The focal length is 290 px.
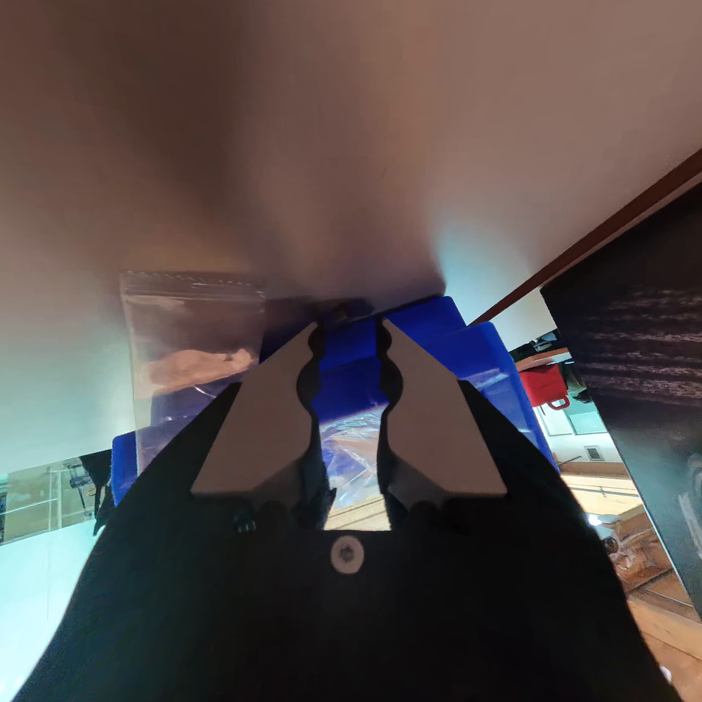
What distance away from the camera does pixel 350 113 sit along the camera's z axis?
0.06 meters

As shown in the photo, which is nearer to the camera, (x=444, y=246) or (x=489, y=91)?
(x=489, y=91)

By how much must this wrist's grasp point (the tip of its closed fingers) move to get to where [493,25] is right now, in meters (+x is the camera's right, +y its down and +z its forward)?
(0.025, -0.044, -0.099)

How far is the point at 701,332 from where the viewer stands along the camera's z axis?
129 mm

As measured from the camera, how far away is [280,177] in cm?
7.1

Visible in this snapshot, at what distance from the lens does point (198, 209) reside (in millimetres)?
73

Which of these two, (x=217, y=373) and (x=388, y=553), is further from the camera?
(x=217, y=373)

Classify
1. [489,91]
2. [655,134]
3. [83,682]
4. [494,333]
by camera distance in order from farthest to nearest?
[494,333]
[655,134]
[489,91]
[83,682]

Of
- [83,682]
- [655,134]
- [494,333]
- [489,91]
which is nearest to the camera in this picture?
[83,682]

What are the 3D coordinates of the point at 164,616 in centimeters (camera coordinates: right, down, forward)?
(-2.7, 3.8, 4.2)

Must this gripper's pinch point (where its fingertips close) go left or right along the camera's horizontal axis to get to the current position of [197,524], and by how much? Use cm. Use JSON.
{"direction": "left", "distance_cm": 3.0}

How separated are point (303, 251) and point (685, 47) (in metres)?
0.10

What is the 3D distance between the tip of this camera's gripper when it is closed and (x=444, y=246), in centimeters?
5.7

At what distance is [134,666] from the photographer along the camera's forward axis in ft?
0.13

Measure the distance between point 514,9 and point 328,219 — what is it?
0.180 feet

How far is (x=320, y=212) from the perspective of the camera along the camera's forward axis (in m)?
0.08

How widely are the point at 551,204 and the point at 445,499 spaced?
0.11 m

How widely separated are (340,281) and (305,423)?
66 mm

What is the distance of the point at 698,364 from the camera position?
0.13m

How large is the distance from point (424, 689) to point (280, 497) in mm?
41

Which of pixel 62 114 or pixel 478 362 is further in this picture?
pixel 478 362

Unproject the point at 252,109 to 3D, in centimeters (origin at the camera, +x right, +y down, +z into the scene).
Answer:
(-1.9, -4.6, 5.6)

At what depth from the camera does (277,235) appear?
0.290ft

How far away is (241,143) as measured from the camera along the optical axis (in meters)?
0.06

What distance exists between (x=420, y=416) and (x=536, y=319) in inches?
10.20

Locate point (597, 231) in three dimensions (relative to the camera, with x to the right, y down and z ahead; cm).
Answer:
(12.1, -5.8, 14.4)

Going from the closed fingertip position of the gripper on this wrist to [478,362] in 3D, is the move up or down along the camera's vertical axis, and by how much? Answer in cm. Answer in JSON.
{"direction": "down", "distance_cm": 2.0}
